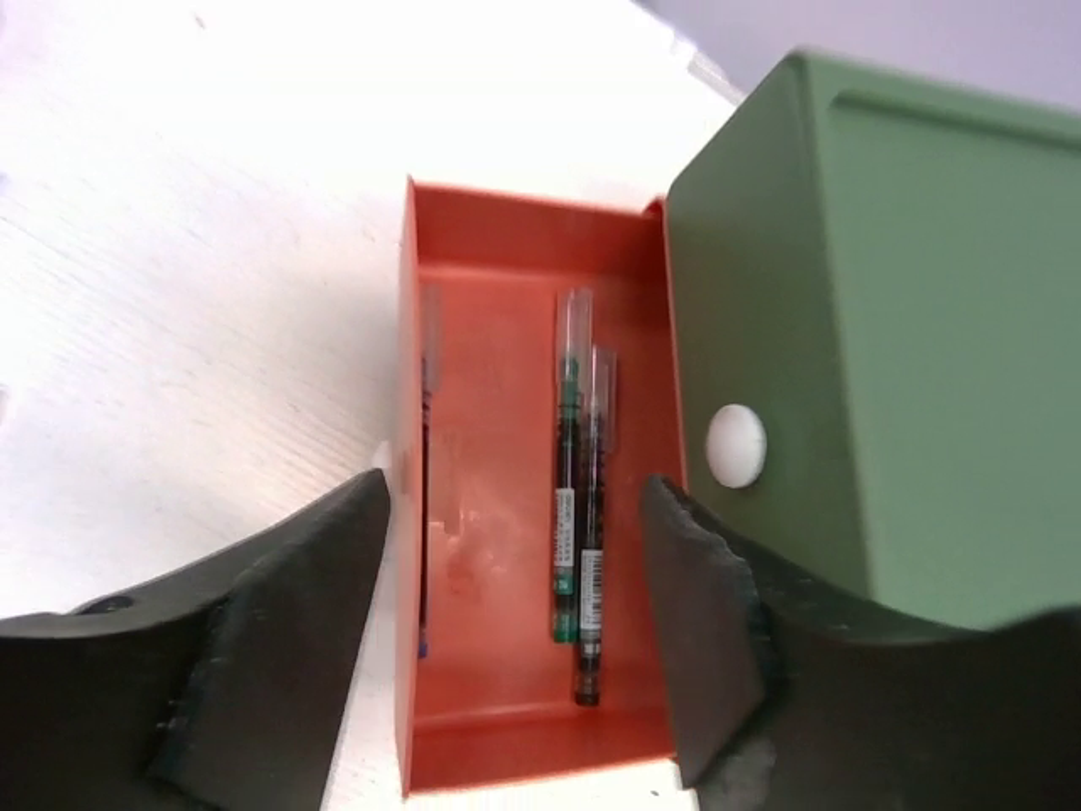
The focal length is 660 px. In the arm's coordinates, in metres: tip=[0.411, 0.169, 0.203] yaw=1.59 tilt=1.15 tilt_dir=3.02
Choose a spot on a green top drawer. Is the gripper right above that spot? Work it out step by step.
Green top drawer: at (875, 227)
Going straight down, the gripper lands at: (437, 525)
Error right in the image ~ 0.076 m
Error up in the image ~ 0.060 m
Image right, in the arm's axes = (cos(yaw), sin(yaw)) = (cos(1.59), sin(1.59)) = (-0.019, 1.000)
Image up, in the arm's axes = (-sin(yaw), cos(yaw)) = (-1.000, -0.019)
Move = error right * image right + error up * image up = 0.076 * (-0.019, 1.000) + 0.060 * (-1.000, -0.019) = (-0.061, 0.075) m
Goal = tip + move = (0.411, 0.169) + (-0.061, 0.075) = (0.350, 0.244) m
Distance to move = sqrt((-0.061)**2 + 0.075**2) = 0.097 m
Lined up (within 0.02 m)? 0.097 >= 0.02, so no
